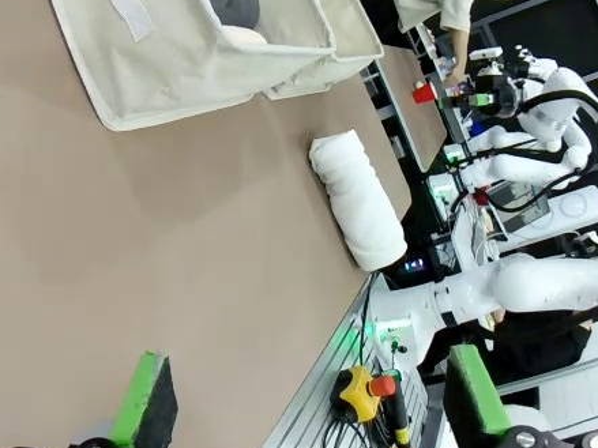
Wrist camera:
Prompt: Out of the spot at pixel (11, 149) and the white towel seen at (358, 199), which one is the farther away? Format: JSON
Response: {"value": "white towel seen at (358, 199)"}

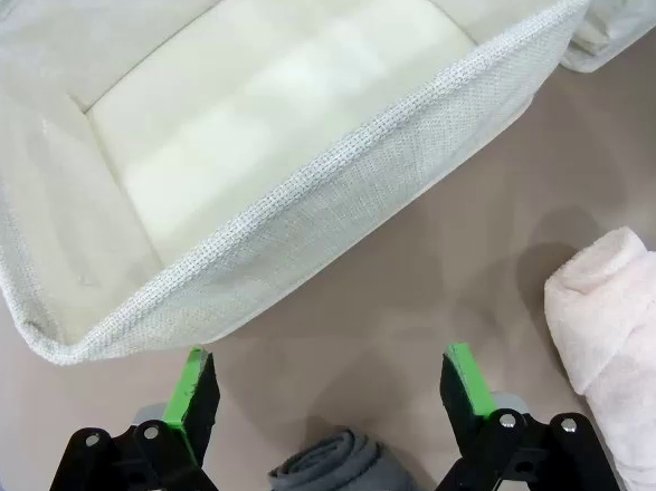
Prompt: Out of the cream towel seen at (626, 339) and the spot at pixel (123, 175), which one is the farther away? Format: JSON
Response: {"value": "spot at pixel (123, 175)"}

